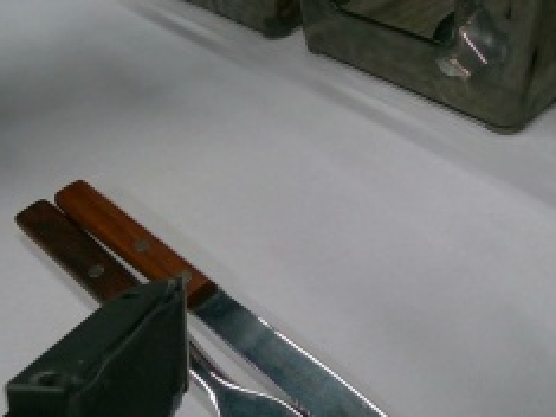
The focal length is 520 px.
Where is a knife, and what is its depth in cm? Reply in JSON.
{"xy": [322, 396], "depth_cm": 15.6}
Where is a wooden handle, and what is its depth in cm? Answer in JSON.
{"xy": [53, 231], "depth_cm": 20.7}
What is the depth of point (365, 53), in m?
0.271
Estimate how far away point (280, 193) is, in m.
0.224
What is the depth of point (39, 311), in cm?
19.4
